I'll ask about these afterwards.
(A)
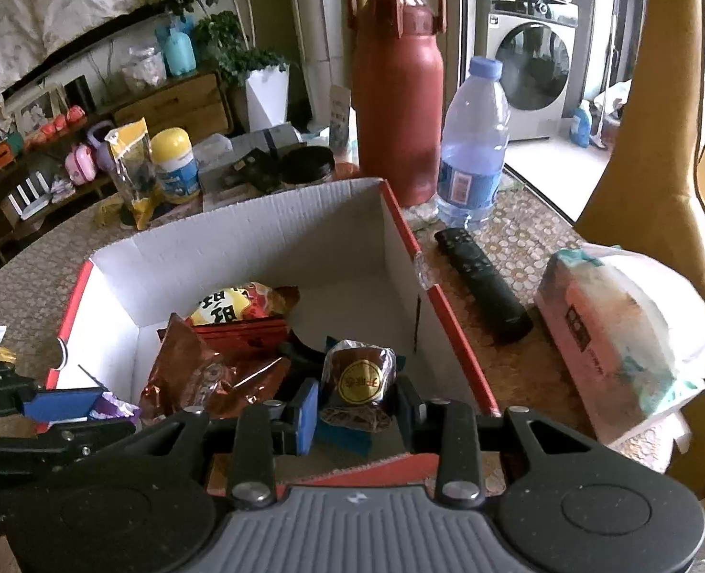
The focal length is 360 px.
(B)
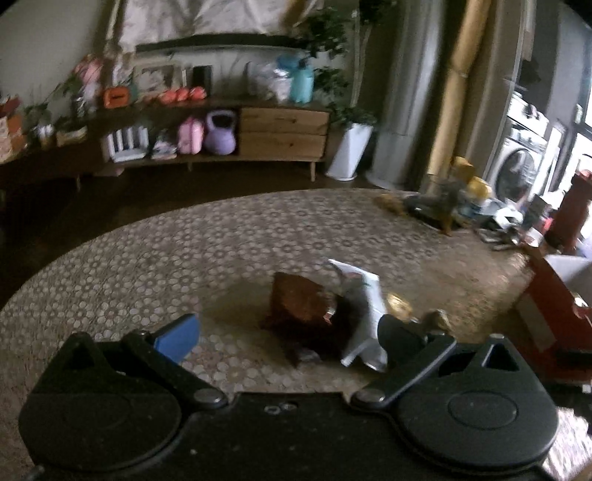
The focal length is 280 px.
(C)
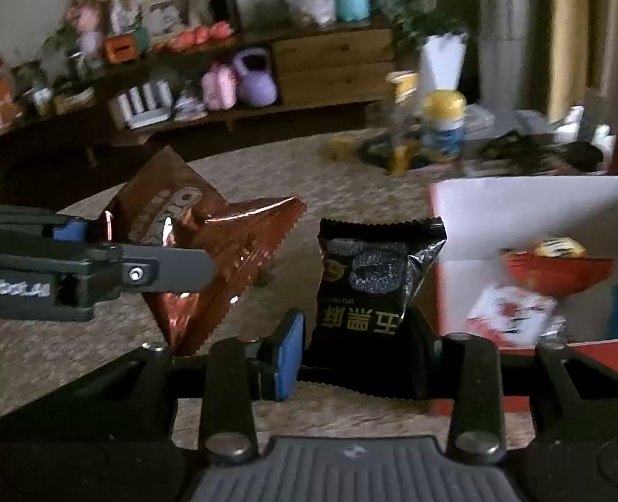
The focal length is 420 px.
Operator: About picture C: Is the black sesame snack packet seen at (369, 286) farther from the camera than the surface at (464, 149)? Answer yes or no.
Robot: no
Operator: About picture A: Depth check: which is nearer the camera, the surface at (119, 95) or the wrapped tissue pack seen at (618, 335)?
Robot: the wrapped tissue pack seen at (618, 335)
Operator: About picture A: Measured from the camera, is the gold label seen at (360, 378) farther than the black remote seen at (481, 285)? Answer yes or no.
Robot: no
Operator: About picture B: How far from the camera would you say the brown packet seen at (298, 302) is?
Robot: ~27.5 cm
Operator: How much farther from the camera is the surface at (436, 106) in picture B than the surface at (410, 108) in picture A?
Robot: 97.1 cm
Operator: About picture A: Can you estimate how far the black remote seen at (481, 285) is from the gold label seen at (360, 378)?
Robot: ~21.5 cm
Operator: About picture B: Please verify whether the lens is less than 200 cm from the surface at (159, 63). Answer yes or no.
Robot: yes
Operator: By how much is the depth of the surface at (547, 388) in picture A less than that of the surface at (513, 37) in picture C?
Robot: 115.7 cm
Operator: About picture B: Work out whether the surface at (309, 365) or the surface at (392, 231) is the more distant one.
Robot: the surface at (392, 231)
